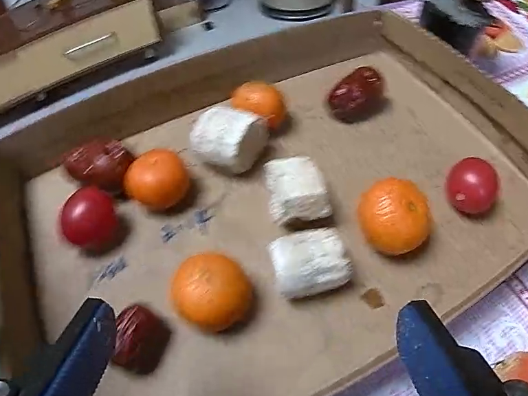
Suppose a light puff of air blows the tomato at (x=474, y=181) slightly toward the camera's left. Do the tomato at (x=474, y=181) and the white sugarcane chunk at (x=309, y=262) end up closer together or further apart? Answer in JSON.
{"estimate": "closer together"}
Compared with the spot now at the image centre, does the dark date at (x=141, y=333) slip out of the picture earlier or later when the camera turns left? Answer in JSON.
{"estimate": "later"}
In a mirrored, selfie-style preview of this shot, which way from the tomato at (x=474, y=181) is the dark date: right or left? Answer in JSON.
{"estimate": "right"}
